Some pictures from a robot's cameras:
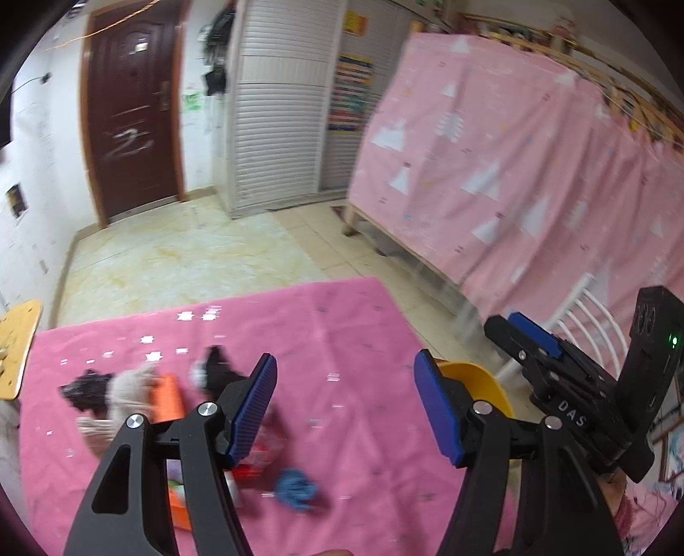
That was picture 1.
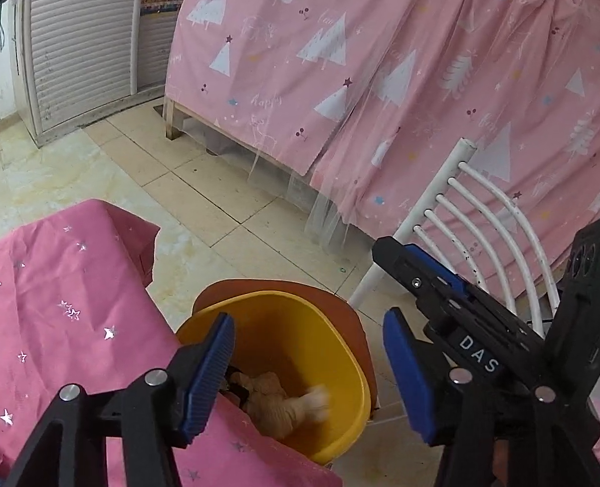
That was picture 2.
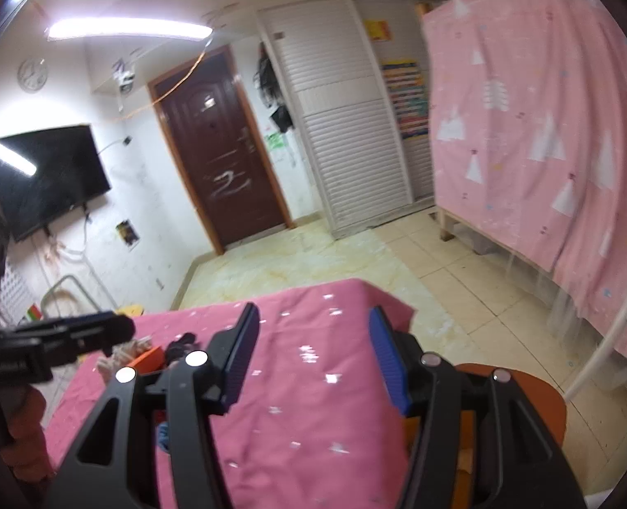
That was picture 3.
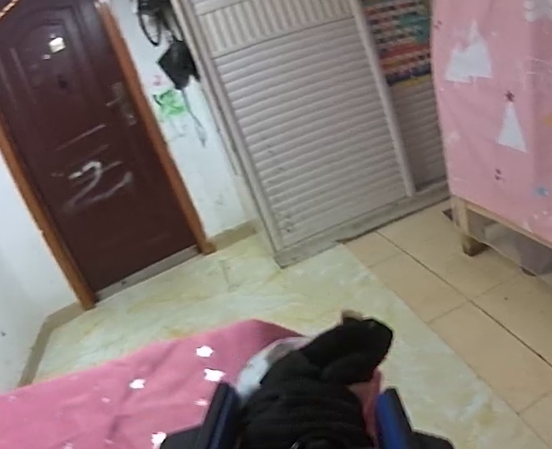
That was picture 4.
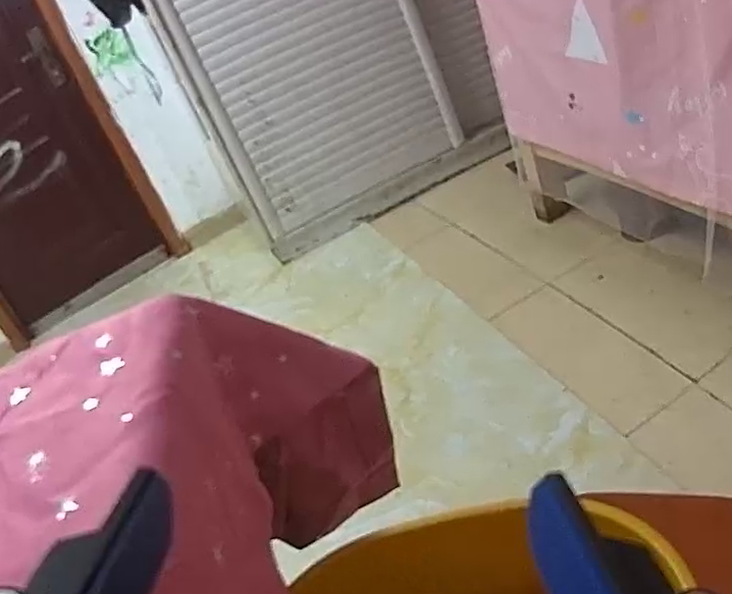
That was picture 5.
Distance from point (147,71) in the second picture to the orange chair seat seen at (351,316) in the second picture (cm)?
208.0 cm.

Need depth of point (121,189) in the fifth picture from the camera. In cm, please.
242.6 cm.

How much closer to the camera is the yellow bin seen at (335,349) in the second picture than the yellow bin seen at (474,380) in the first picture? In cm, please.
7.1 cm.

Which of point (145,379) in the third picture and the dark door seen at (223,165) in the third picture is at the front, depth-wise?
Point (145,379) in the third picture.

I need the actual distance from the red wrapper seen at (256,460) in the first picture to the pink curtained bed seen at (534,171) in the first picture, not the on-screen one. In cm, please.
130.7 cm.

